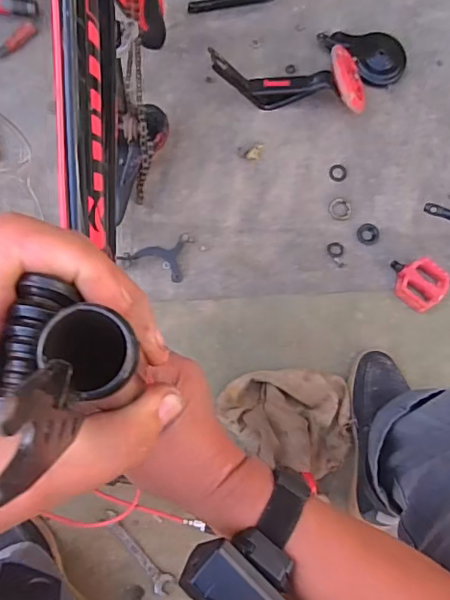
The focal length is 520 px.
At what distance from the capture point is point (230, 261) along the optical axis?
2.804 feet

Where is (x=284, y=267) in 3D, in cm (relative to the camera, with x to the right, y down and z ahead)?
(9.9, -5.1, 86.1)

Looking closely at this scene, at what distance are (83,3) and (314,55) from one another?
23.09 inches

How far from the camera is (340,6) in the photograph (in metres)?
0.941

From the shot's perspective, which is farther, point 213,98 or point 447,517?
point 213,98

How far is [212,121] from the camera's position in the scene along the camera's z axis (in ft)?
2.910

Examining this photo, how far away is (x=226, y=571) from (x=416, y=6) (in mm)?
1020

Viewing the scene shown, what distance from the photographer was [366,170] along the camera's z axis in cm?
89.1

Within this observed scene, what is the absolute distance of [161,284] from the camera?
0.829 m

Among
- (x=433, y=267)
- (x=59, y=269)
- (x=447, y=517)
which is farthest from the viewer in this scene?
(x=433, y=267)

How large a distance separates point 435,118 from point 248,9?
379mm

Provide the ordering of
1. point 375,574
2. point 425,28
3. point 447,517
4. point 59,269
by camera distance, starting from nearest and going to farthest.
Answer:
point 59,269 → point 375,574 → point 447,517 → point 425,28

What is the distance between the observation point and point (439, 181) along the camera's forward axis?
915 millimetres

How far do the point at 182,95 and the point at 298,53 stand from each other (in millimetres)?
212

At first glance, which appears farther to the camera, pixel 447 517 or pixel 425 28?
pixel 425 28

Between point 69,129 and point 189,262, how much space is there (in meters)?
0.435

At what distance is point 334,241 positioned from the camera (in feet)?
2.843

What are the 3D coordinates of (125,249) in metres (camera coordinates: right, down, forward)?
(-0.158, -0.078, 0.836)

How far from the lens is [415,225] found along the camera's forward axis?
2.922 ft

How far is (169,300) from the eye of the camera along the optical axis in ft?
2.741

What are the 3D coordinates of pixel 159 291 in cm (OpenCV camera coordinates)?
(-10.3, -1.1, 83.0)

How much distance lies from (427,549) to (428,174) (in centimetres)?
69.4

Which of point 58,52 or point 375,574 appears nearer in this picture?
point 375,574
